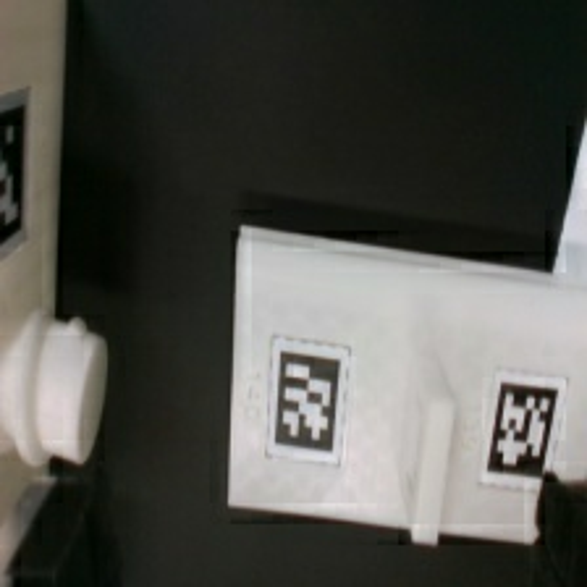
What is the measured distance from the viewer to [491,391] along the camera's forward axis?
0.142 metres

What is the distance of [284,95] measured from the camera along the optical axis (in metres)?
0.135

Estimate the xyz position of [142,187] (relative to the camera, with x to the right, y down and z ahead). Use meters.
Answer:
(-0.052, -0.019, 0.139)

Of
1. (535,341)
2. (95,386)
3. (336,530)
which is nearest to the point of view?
(95,386)

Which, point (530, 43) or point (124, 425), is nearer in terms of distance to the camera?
point (530, 43)

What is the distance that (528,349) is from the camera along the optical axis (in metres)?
0.139

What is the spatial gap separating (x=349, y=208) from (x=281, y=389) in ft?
0.137

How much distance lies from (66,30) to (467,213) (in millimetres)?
135

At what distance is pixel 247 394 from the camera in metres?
0.139

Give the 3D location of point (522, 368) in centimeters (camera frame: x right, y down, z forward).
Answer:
(7.6, 1.5, 14.0)

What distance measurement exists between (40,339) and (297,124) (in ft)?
0.270

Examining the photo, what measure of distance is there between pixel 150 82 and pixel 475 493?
0.448ft

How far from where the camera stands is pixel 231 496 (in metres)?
0.146

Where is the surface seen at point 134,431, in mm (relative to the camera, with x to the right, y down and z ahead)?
(-61, 30, 156)

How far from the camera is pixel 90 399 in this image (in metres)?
0.116

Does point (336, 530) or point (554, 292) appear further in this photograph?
point (336, 530)

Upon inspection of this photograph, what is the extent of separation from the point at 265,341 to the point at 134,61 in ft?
0.214

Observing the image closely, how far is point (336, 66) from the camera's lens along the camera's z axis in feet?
0.437

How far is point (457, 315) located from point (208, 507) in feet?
0.332

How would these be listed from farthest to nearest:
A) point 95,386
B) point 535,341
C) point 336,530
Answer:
point 336,530
point 535,341
point 95,386

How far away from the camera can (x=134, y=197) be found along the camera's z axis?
0.458 feet

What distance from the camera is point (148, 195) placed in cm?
14.0

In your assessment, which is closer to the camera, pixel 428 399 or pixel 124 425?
pixel 428 399
